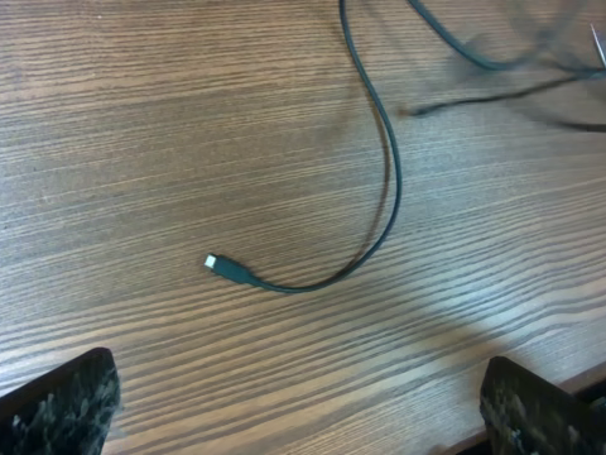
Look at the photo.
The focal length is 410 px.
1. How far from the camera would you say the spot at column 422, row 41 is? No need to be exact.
313 millimetres
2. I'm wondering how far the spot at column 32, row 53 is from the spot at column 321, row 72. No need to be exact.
176 millimetres
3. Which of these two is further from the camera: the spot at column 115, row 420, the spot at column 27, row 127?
The spot at column 115, row 420
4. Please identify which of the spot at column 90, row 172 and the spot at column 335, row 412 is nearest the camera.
The spot at column 90, row 172
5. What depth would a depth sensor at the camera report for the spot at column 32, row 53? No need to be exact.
230 millimetres
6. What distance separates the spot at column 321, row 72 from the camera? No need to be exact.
289 millimetres
